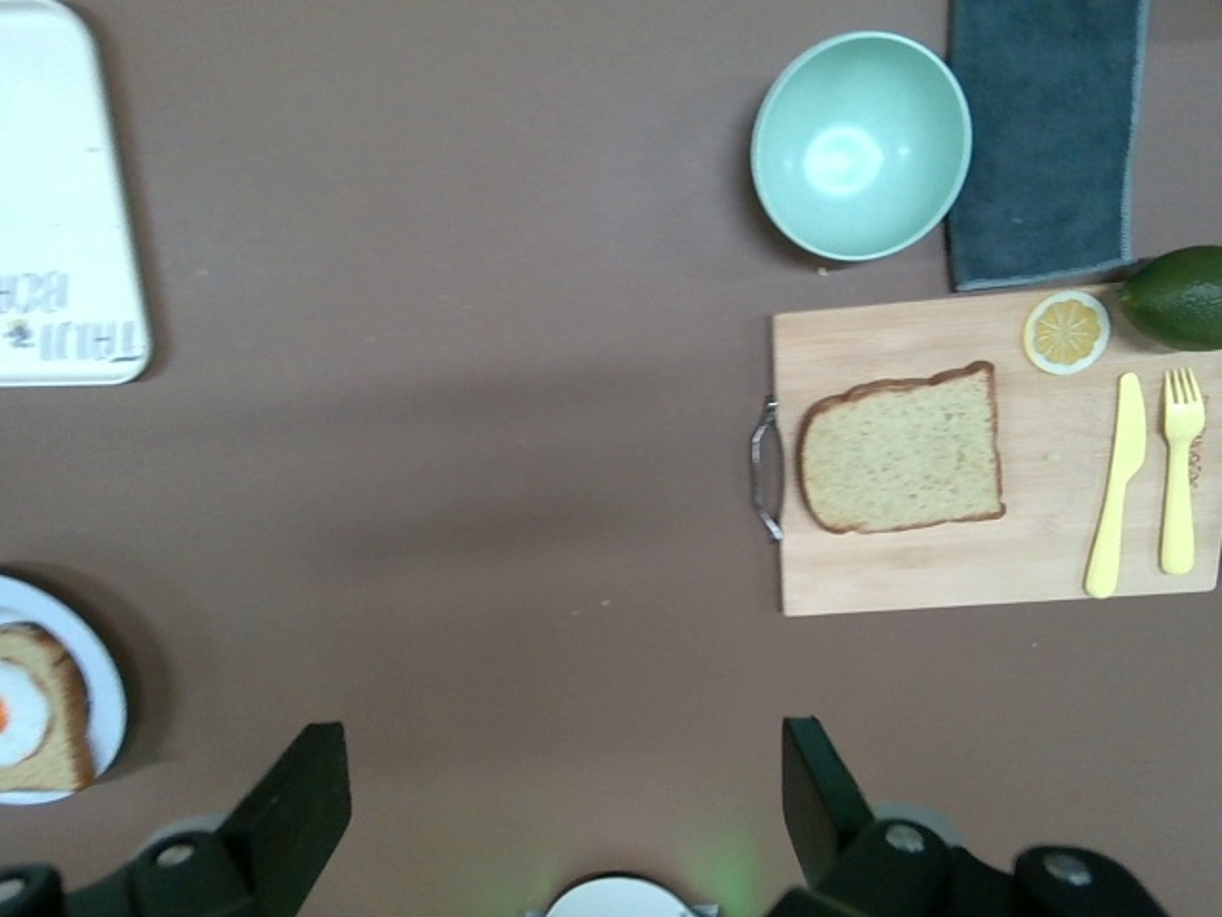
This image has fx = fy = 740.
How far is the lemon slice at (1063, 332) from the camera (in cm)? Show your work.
True span: about 6.0 cm
Edges: (1024, 332), (1110, 332)
Span in pixels = 1110 - 1024 = 86 px
Depth = focal length * true span / span in pixels = 740 * 6.0 / 86 = 51.6 cm
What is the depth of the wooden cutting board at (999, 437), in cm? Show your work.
True span: about 23.7 cm
Edges: (991, 295), (1009, 602)
Span in pixels = sqrt((1009 - 991)^2 + (602 - 295)^2) = 308 px
Depth = focal length * true span / span in pixels = 740 * 23.7 / 308 = 56.9 cm
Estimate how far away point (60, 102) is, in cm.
52.2
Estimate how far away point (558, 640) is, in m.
0.61
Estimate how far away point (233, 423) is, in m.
0.58
